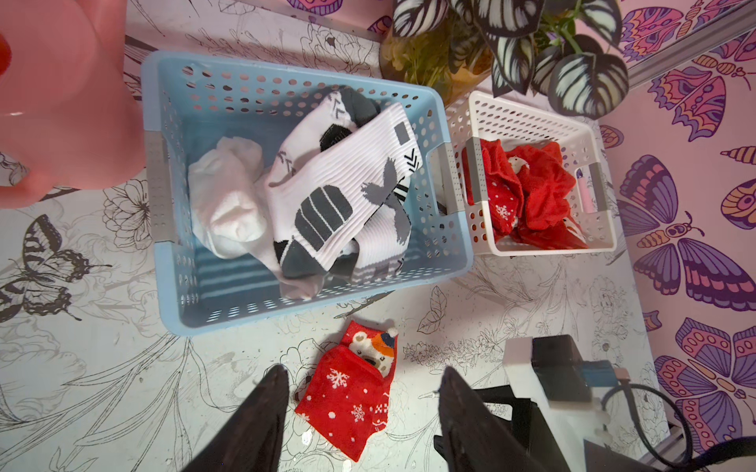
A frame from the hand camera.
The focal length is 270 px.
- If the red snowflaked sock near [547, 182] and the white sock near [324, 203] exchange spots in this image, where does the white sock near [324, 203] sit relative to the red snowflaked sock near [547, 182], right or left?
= right
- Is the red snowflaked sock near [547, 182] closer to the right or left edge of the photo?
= right
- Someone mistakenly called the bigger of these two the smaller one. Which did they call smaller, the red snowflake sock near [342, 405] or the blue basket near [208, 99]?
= the blue basket
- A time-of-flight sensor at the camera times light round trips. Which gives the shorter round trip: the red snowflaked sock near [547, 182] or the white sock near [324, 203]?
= the white sock
